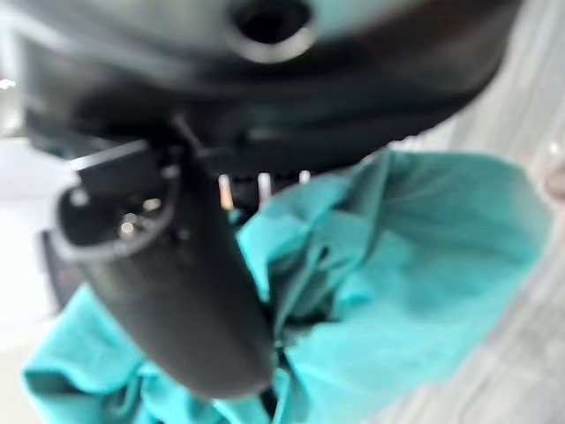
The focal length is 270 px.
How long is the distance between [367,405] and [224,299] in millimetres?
85

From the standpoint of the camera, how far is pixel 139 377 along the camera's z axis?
0.367 ft

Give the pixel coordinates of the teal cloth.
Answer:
(423, 265)

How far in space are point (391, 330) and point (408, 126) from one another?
6.7 cm

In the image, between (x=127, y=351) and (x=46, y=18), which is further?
(x=127, y=351)

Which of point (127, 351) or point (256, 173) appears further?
point (127, 351)

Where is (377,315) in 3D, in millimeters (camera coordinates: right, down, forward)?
(32, 32, 89)

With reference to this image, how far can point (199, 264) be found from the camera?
0.065 meters

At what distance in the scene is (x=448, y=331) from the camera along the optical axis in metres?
0.094

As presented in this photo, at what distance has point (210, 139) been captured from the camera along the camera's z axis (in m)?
0.062

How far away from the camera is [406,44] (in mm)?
45

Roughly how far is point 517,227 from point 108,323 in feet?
0.502

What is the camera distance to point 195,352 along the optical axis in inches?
2.89

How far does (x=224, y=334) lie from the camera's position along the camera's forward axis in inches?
2.93

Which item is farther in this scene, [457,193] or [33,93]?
[457,193]

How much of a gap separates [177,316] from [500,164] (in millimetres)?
121

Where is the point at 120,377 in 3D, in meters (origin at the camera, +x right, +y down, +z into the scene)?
(-0.064, 0.062, 0.106)

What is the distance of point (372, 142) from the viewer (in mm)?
65
